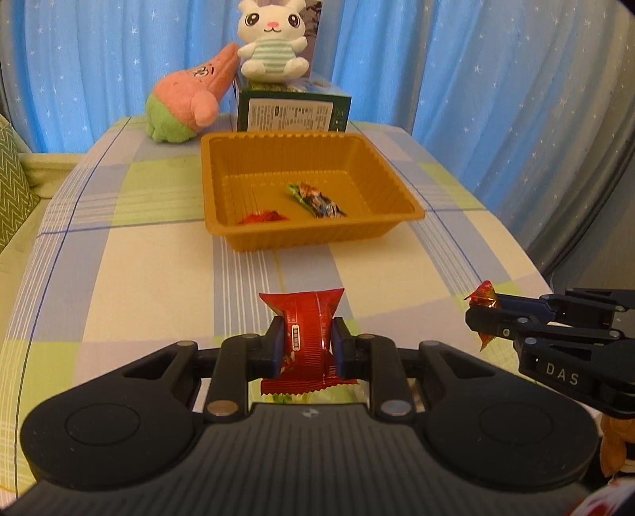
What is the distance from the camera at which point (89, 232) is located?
1.050 feet

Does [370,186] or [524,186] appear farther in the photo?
[524,186]

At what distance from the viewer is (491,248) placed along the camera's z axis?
44.3 cm

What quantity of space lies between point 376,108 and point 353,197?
19.95 inches

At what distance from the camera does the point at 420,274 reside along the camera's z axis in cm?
37.1

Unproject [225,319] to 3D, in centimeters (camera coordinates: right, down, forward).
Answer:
(-8.4, 6.7, 28.2)

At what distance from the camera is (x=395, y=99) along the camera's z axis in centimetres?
75.4

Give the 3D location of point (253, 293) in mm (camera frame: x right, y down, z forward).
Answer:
(-60, 44, 311)

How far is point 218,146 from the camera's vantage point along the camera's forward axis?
1.329 feet

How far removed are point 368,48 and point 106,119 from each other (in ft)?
2.976

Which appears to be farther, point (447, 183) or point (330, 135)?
point (447, 183)

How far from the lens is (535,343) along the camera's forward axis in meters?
0.114

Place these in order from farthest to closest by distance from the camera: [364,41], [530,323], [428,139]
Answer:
[428,139]
[364,41]
[530,323]

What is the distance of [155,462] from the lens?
3.9 centimetres

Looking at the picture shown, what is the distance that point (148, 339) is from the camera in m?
0.248

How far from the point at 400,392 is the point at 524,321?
12.8cm

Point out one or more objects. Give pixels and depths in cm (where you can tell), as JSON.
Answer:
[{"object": "flat red wrapper", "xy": [264, 217]}, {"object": "white bunny plush", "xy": [274, 40], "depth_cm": 40.6}, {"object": "green-ended dark wrapper", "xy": [316, 201], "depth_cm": 40.2}, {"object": "pink star plush", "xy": [187, 103], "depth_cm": 45.3}, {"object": "checked tabletop", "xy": [139, 278], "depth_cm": 29.3}, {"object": "green box", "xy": [292, 111], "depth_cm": 47.2}]

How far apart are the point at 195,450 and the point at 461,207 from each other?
0.580 metres
